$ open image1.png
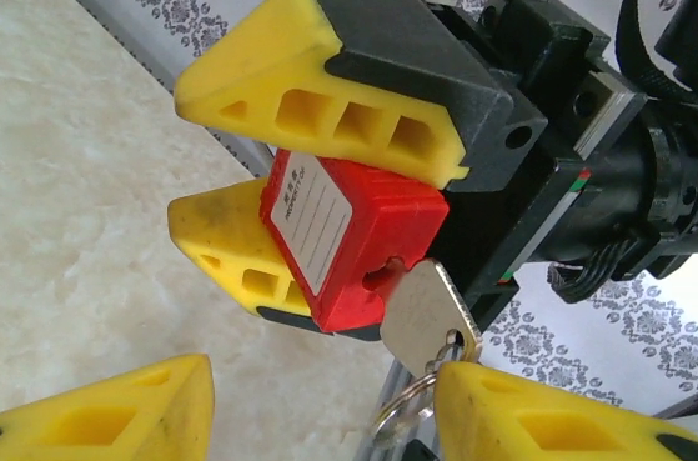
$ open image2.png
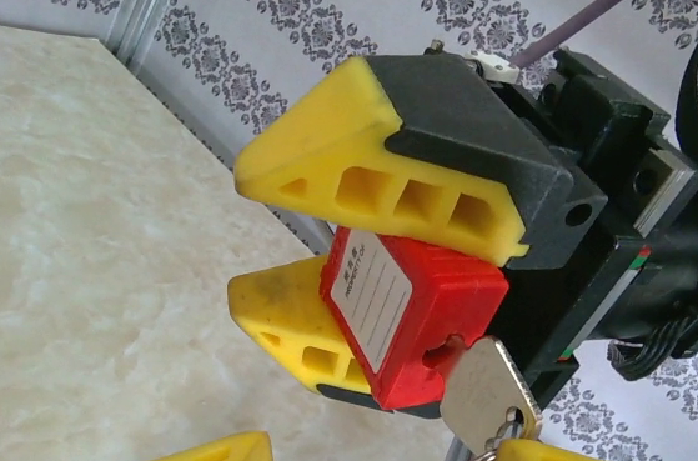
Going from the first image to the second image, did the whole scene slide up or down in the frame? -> down
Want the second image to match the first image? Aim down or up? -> down
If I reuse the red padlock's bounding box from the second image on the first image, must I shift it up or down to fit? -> up
